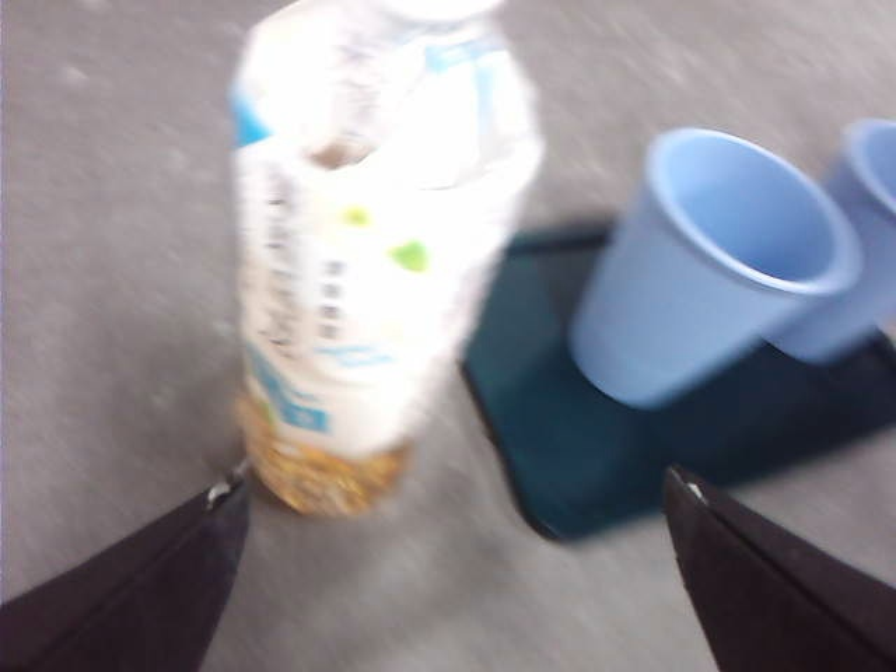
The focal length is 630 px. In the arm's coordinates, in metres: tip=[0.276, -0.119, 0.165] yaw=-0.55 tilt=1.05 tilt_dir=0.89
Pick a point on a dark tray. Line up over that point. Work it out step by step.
Dark tray: at (585, 458)
Going straight down, the gripper lands at: (378, 657)
Gap right in the picture ≈ 0.086 m
Gap up in the picture ≈ 0.085 m
Picture right, in the arm's axes = (cos(yaw), sin(yaw)) = (cos(-0.55), sin(-0.55)) = (0.853, -0.523)
Picture up, in the arm's axes = (-sin(yaw), cos(yaw)) = (0.523, 0.853)
Move = gap right × picture right + gap up × picture up = 0.086 × (0.853, -0.523) + 0.085 × (0.523, 0.853) = (0.118, 0.028) m
Target = tip + move = (0.276, -0.119) + (0.118, 0.028) = (0.394, -0.091) m
Length of the move = √(0.118² + 0.028²) = 0.121 m
Lined up before moving (within 0.02 m)? 0.121 ≥ 0.02, so no
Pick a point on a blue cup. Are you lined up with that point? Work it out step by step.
Blue cup: at (654, 325)
Going straight down, the gripper lands at: (378, 657)
Gap right in the picture ≈ 0.096 m
Gap up in the picture ≈ 0.113 m
Picture right, in the arm's axes = (cos(yaw), sin(yaw)) = (cos(-0.55), sin(-0.55)) = (0.853, -0.523)
Picture up, in the arm's axes = (-sin(yaw), cos(yaw)) = (0.523, 0.853)
Move = gap right × picture right + gap up × picture up = 0.096 × (0.853, -0.523) + 0.113 × (0.523, 0.853) = (0.141, 0.046) m
Target = tip + move = (0.276, -0.119) + (0.141, 0.046) = (0.417, -0.073) m
Length of the move = √(0.141² + 0.046²) = 0.148 m
Lined up (within 0.02 m)? 0.148 ≥ 0.02, so no
